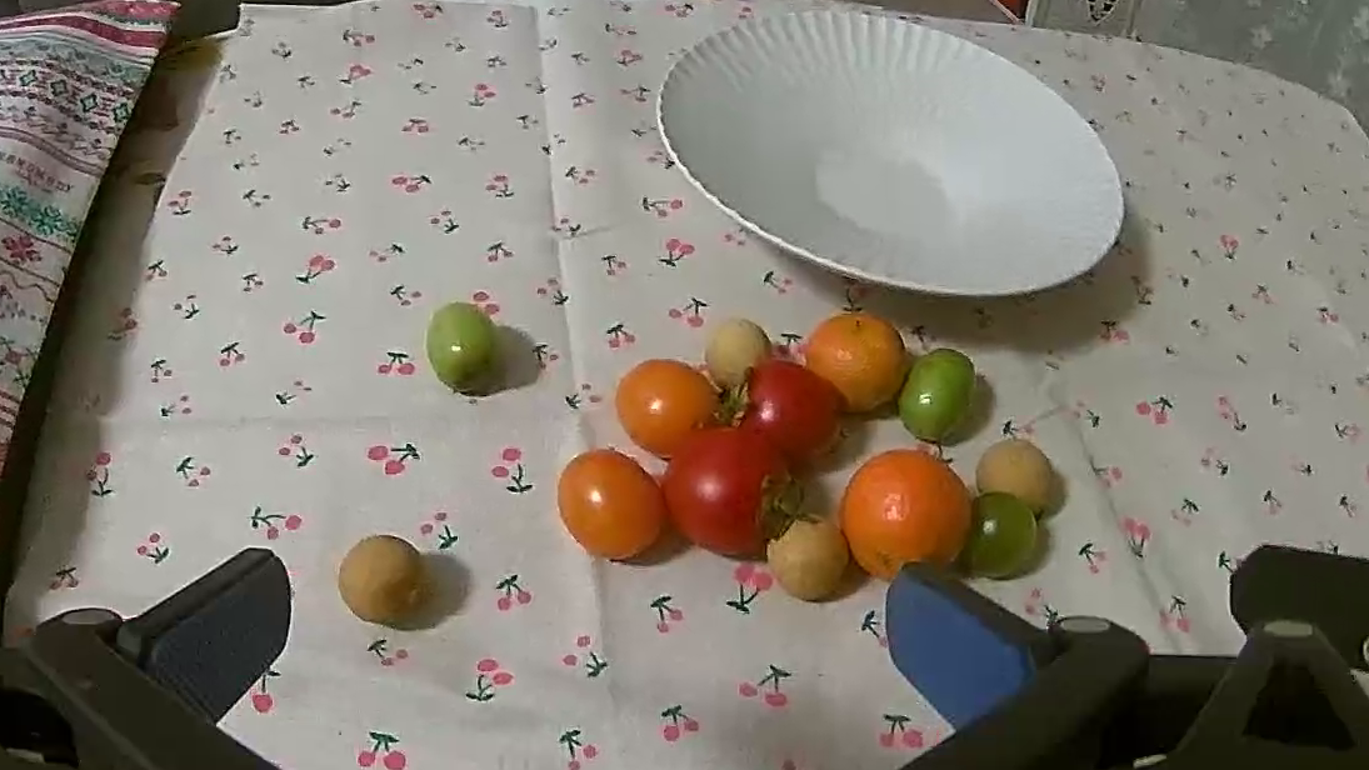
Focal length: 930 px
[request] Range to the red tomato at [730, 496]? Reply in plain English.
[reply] Relative to the camera, the red tomato at [730, 496] sits at a depth of 27.2 centimeters.
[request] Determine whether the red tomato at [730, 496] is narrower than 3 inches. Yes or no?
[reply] yes
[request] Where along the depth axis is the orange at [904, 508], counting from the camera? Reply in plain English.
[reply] From where the picture was taken, the orange at [904, 508] is about 26.2 centimeters away.
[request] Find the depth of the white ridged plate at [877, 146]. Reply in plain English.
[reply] In this image, the depth of the white ridged plate at [877, 146] is roughly 43.0 centimeters.
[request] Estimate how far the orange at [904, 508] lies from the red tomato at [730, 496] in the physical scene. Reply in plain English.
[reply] The direct distance between the red tomato at [730, 496] and the orange at [904, 508] works out to 5.2 centimeters.
